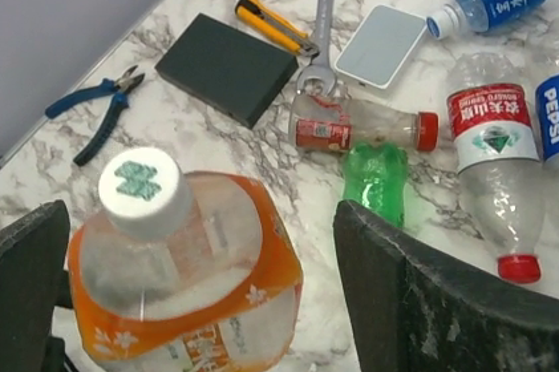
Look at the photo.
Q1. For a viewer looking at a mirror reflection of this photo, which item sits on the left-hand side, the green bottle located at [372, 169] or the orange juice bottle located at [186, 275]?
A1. the green bottle

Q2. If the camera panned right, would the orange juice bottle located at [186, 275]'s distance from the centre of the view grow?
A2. yes

